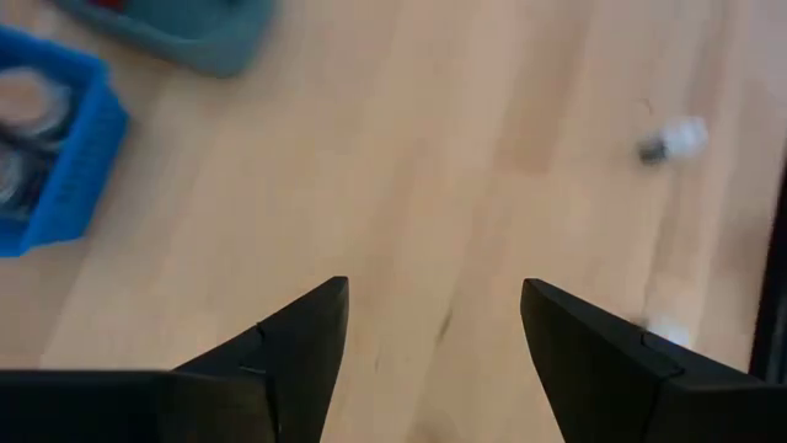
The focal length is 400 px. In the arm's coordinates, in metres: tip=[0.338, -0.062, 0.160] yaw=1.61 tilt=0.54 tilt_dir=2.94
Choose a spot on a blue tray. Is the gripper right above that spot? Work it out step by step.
Blue tray: at (71, 190)
Going straight down, the gripper lands at: (379, 296)
Gap right in the image ≈ -0.185 m
Gap up in the image ≈ 0.061 m
Image right, in the arm's axes = (cos(yaw), sin(yaw)) = (cos(1.61), sin(1.61)) = (-0.039, 0.999)
Image up, in the arm's axes = (-sin(yaw), cos(yaw)) = (-0.999, -0.039)
Move = gap right × image right + gap up × image up = -0.185 × (-0.039, 0.999) + 0.061 × (-0.999, -0.039) = (-0.054, -0.187) m
Goal = tip + move = (0.338, -0.062) + (-0.054, -0.187) = (0.284, -0.249) m
Length of the move = √((-0.054)² + (-0.187)²) = 0.195 m
Lined up (within 0.02 m)? 0.195 ≥ 0.02, so no
